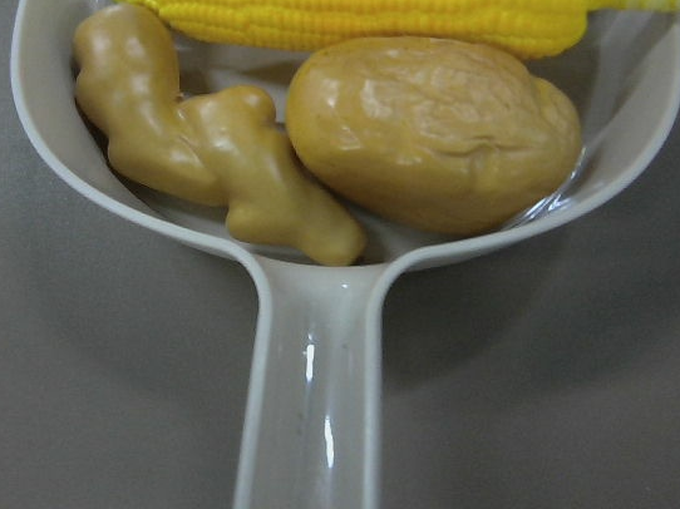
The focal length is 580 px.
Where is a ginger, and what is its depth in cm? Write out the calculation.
Pixel: (213, 148)
Endpoints: (74, 49), (360, 251)
Size in pixels = √((360 − 74)² + (251 − 49)²) = 350 px
Actual size ≈ 12.7 cm
Distance from the camera = focal length × actual size / size in pixels = 580 × 12.7 / 350 = 21.0 cm
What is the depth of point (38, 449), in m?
0.20
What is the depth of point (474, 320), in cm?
20.6
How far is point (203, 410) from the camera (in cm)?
20.2
